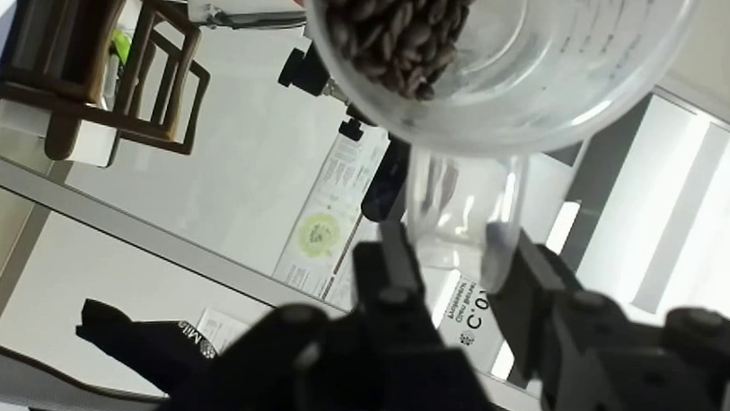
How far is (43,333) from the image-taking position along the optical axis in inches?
97.89

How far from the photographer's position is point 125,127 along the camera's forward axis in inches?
50.25

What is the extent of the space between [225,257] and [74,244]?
0.58 m

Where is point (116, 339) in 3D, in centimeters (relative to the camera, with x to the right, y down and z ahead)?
(-40.9, 22.0, 106.6)

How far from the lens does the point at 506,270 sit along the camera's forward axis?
152 millimetres

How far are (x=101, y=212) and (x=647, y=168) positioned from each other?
86.22 inches

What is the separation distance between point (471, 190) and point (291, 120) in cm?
256.4

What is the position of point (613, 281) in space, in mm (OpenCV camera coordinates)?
(1032, 317, 2822)

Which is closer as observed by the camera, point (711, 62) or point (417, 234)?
point (417, 234)

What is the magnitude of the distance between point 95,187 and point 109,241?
0.720 ft

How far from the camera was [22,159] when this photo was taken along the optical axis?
7.432ft

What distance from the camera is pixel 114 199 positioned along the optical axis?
8.335 ft

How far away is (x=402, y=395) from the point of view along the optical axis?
0.315 feet

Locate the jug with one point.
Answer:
[560,40]

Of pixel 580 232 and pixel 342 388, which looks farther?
pixel 580 232

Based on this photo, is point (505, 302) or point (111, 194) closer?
point (505, 302)

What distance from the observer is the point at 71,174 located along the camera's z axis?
2495mm

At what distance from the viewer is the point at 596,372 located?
103 millimetres
